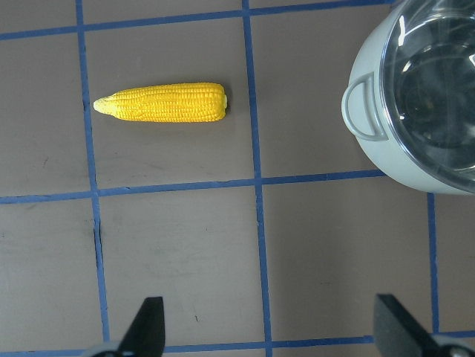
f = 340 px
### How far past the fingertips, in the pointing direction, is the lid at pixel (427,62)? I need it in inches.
Around 11.1 in to go.

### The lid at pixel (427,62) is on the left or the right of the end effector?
From what I can see, right.

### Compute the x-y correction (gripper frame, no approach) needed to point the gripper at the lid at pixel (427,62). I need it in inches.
Go 8.7 in to the right and 6.8 in up.

